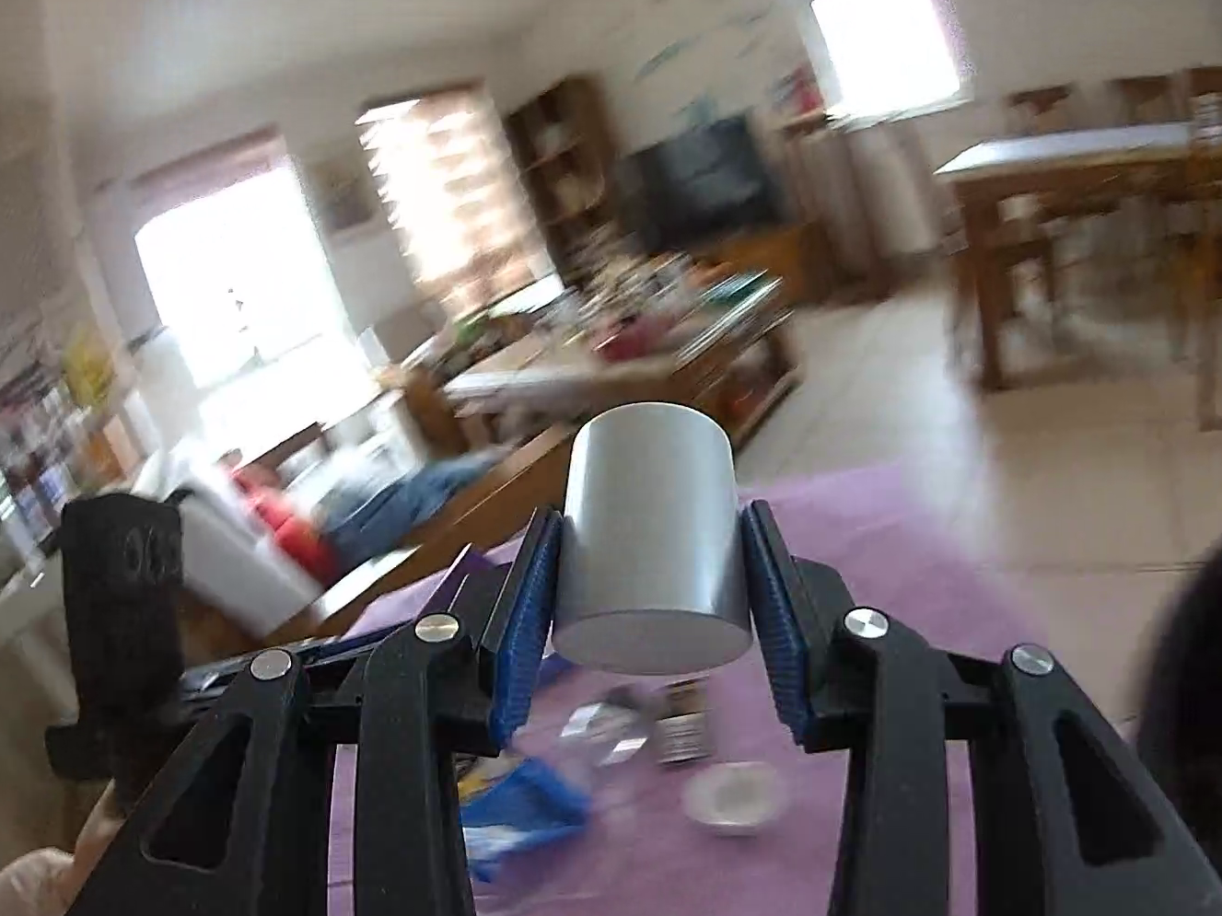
### Robot gripper fingers open to 7.7 cm: is the cylinder too wide to fit between them? Answer yes or no.
no

### Quick one: is the small dish at x=734, y=796 farther from the lens than the cylinder, or closer?
farther

### Considering only the image's vertical axis, to reach the small dish at x=734, y=796, which way does the cylinder need to move?
down

